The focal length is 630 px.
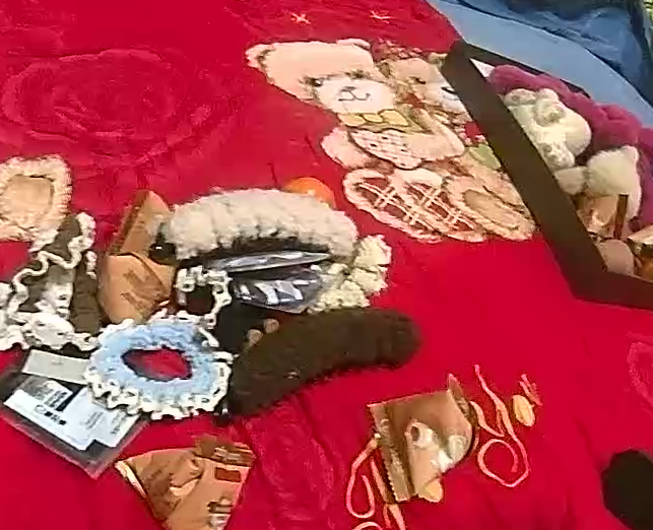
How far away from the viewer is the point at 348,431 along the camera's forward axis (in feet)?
1.04

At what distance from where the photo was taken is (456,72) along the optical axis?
0.63 m

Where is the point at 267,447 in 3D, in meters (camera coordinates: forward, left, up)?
(0.294, 0.028, -0.089)

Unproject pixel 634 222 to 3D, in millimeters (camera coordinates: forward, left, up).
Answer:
(570, -311, 54)

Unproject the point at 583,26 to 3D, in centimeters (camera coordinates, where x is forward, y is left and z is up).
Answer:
(98.6, -47.4, 43.0)

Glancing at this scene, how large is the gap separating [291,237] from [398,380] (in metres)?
0.10

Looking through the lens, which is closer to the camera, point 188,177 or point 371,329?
point 371,329

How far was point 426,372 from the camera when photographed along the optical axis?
36.1 cm

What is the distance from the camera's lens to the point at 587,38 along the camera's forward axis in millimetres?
989

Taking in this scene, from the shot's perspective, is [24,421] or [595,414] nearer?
[24,421]

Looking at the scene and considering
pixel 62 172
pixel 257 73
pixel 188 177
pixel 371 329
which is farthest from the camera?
pixel 257 73

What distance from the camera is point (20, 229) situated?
0.33 m

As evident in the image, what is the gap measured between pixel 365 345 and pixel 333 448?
0.191 ft

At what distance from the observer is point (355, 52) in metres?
0.62

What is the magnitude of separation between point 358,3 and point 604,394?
0.53 meters

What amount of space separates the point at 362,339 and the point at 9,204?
22.4 cm

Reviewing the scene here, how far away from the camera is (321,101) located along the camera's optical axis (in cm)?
53.8

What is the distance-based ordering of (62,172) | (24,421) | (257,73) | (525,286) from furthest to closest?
(257,73), (525,286), (62,172), (24,421)

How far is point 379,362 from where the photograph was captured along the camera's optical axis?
0.35 metres

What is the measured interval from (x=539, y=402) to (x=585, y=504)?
0.232 feet

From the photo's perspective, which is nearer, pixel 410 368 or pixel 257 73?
pixel 410 368

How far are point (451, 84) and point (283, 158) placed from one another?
27.3 cm

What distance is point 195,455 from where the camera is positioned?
0.25m
